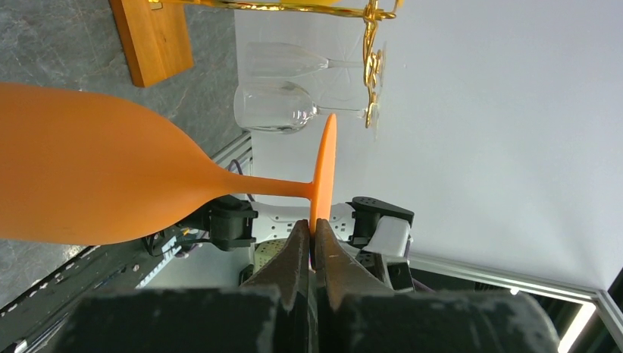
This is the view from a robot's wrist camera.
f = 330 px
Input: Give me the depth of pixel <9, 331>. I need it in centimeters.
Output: 35.7 cm
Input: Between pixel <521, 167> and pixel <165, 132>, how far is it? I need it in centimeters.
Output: 76.7 cm
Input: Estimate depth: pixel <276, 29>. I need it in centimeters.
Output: 71.6 cm
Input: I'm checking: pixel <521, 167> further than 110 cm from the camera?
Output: No
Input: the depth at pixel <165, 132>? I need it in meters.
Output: 0.153 m
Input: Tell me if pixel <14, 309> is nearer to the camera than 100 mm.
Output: No
